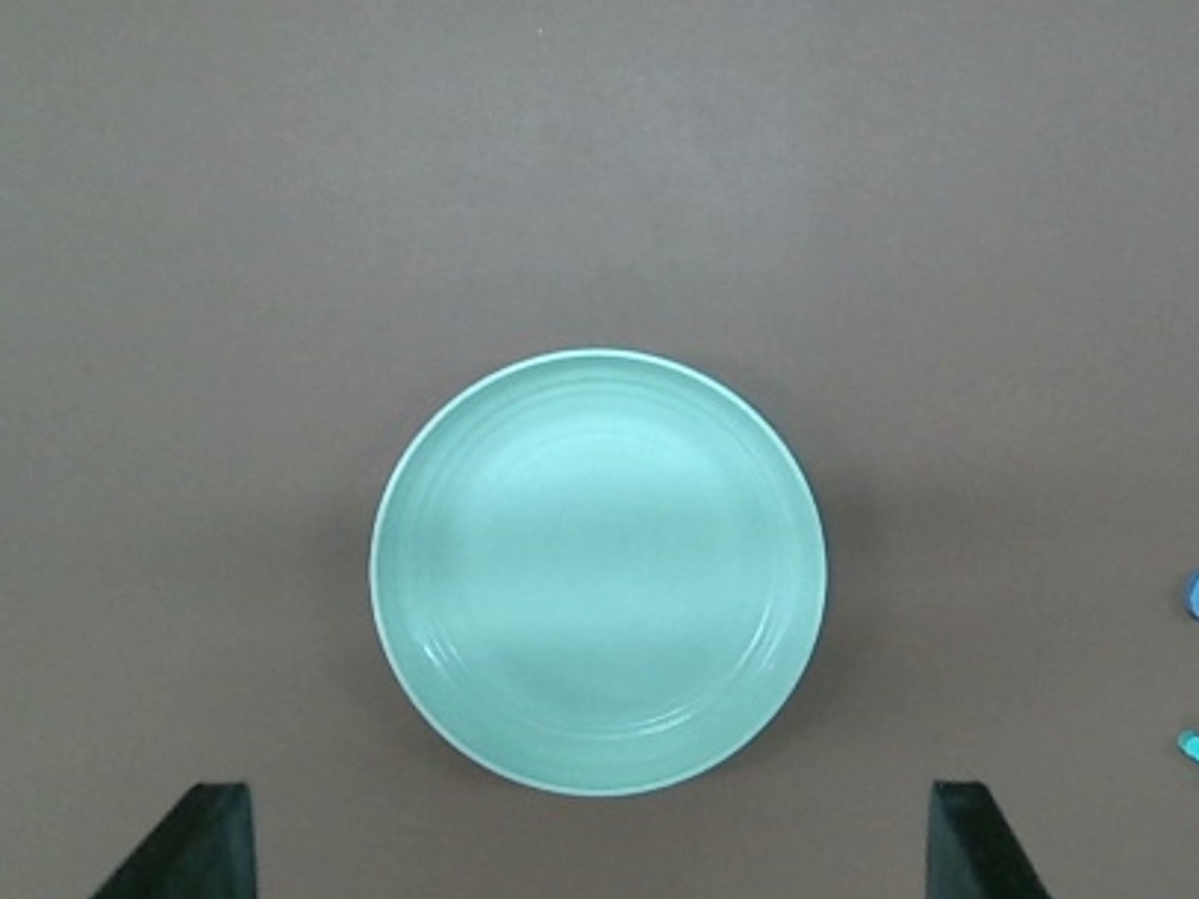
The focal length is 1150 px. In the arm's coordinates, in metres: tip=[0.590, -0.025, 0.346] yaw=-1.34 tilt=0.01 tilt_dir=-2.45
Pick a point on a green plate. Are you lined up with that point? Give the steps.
Green plate: pixel (602, 555)
Spot straight below the gripper: (639, 437)
Gap right in the image ≈ -0.019 m
Gap up in the image ≈ -0.053 m
Image right, in the arm's axes = (cos(yaw), sin(yaw)) = (cos(-1.34), sin(-1.34)) = (0.229, -0.973)
Image up, in the arm's axes = (-sin(yaw), cos(yaw)) = (0.973, 0.229)
Move = gap right × image right + gap up × image up = -0.019 × (0.229, -0.973) + (-0.053) × (0.973, 0.229) = (-0.056, 0.006) m
New position = tip + move = (0.590, -0.025) + (-0.056, 0.006) = (0.534, -0.019) m
Length of the move = √((-0.056)² + 0.006²) = 0.056 m
Lined up (within 0.02 m)? 0.056 ≥ 0.02, so no
